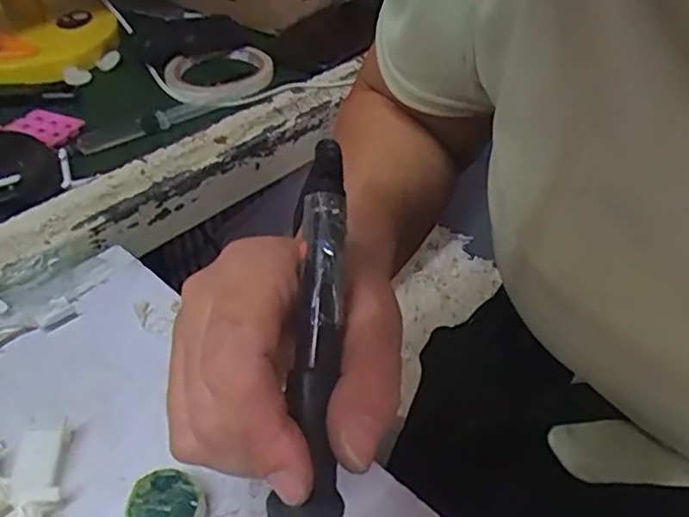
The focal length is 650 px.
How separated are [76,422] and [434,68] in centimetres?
25.8

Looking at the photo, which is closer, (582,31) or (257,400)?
(257,400)

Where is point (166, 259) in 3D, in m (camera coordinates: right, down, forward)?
(-0.133, 0.001, 0.483)

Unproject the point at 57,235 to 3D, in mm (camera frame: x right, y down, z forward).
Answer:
(-182, -14, 409)

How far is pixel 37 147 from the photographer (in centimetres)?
47.5

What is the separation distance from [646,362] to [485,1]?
0.556 ft

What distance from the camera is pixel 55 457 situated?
0.995 feet

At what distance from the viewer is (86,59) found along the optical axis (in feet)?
1.99

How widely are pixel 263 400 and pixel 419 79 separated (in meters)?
0.23

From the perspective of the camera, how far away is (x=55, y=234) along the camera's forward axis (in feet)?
1.34

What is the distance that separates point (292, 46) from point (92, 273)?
0.39 meters

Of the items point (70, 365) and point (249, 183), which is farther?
point (249, 183)

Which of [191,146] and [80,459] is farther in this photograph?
[191,146]

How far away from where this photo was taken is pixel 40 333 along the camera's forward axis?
1.202 ft

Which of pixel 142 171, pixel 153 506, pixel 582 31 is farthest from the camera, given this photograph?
pixel 142 171

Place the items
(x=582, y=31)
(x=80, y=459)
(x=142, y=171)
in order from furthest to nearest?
(x=142, y=171) > (x=80, y=459) > (x=582, y=31)

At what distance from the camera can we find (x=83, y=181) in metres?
0.46

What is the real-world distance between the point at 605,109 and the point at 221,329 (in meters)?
0.16

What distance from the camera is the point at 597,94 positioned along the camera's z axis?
0.24 metres

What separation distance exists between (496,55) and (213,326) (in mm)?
188

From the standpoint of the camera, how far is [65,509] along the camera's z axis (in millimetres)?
291

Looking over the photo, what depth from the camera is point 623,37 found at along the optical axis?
8.74 inches

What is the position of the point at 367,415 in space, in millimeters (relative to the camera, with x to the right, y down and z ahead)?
(7, 47, 192)
